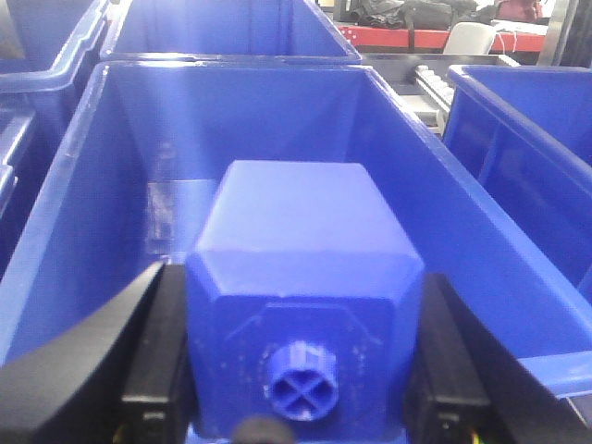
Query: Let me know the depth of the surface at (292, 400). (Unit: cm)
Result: 8.0
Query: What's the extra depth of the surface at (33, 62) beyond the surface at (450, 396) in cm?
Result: 64.2
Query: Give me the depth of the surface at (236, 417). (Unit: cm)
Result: 8.8
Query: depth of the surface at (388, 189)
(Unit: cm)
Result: 53.3
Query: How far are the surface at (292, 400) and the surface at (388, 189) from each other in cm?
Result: 47.2
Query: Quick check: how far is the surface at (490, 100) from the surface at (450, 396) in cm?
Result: 53.5
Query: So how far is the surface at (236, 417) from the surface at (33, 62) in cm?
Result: 77.3
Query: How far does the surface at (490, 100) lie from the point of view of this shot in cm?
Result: 53.9
